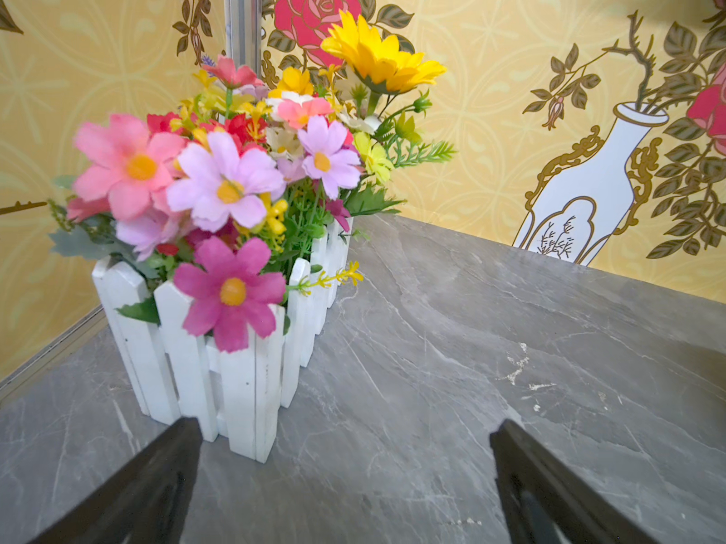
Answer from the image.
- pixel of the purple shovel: No purple shovel in view.
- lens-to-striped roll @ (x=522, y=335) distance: Striped roll not visible.
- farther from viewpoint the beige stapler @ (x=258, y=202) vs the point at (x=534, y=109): Not in the image.
- farther of the point at (x=331, y=168) and the point at (x=295, y=478): The point at (x=295, y=478).
- farthest of the point at (x=415, y=481) and the point at (x=126, y=357): The point at (x=415, y=481).
